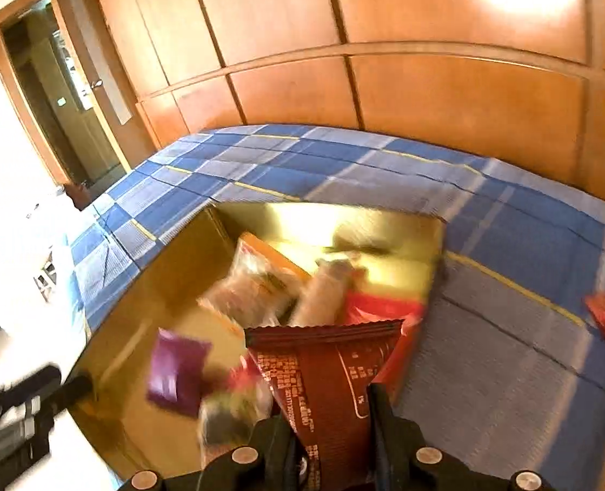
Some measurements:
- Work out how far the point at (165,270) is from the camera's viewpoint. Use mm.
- 348 millimetres
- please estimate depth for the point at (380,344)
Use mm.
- 102 millimetres
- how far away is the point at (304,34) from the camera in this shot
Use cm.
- 52.9 centimetres
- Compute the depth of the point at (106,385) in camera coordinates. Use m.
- 0.279 metres
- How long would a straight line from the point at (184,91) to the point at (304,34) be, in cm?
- 56.9 centimetres
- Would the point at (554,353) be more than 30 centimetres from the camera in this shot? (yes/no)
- no
